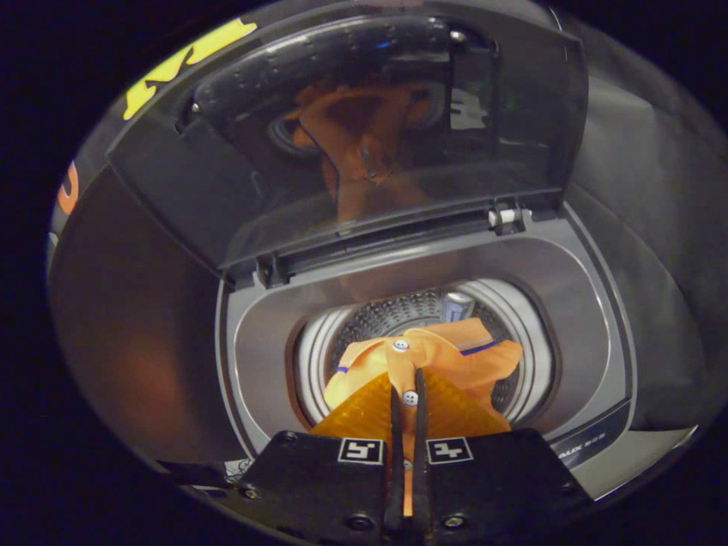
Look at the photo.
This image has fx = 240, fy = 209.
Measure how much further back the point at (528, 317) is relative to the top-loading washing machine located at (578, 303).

Roughly 51 millimetres.

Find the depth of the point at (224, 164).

134 millimetres.

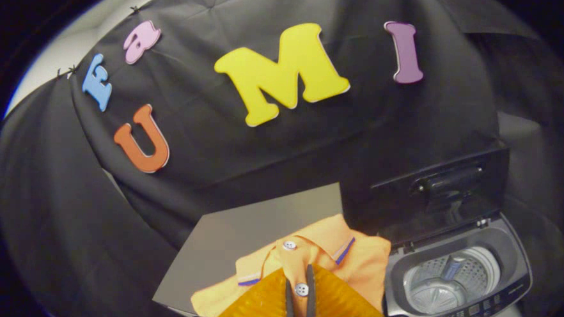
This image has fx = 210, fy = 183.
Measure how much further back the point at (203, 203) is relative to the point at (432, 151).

Roughly 159 millimetres.

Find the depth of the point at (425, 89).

603 millimetres.

